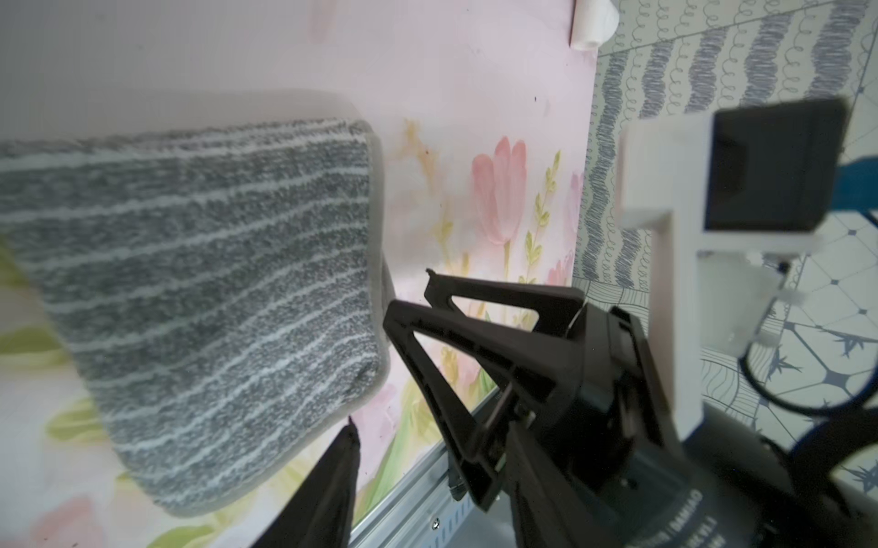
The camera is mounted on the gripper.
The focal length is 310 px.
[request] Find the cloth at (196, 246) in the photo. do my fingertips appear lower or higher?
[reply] lower
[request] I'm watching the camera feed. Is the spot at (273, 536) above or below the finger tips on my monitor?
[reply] below
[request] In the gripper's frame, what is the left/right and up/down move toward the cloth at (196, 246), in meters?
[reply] left by 0.084 m, then up by 0.046 m
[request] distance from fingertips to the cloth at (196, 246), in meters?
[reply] around 0.102 m
